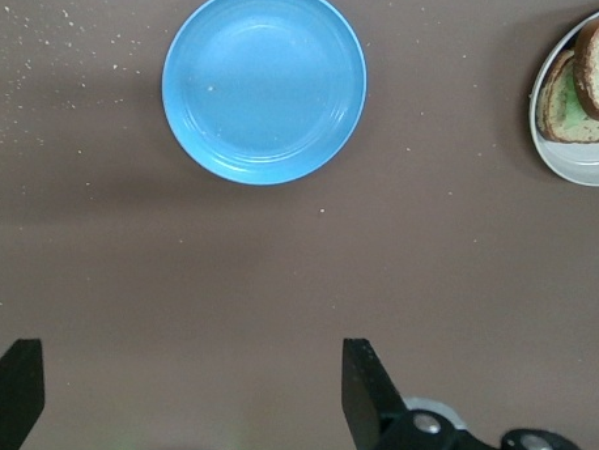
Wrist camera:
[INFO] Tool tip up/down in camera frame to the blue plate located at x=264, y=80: Up
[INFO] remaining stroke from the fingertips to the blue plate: 35cm
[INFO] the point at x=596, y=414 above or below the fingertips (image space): Below
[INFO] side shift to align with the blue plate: Right: 5cm
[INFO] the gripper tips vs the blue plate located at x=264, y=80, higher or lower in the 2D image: Lower
